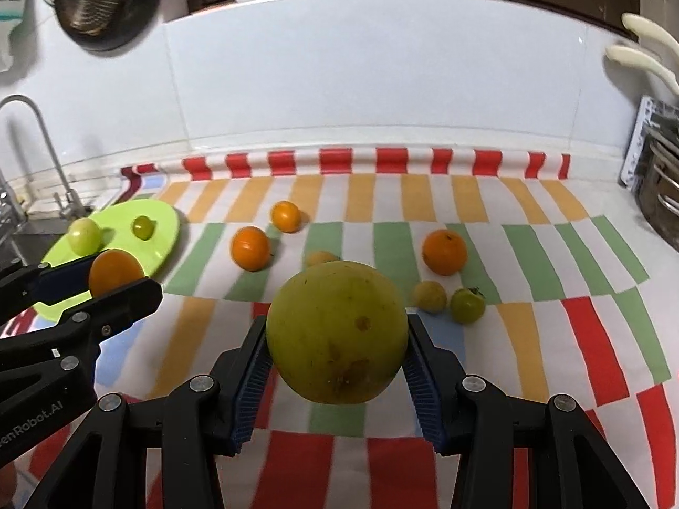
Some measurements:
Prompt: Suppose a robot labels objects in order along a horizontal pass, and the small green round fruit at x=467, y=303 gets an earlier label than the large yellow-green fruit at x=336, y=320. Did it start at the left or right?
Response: right

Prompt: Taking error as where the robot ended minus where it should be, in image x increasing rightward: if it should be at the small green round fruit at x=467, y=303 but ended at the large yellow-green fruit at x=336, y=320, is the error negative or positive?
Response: negative

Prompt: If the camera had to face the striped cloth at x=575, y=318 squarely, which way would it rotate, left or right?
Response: right

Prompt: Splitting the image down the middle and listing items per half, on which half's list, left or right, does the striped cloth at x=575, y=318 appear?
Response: right

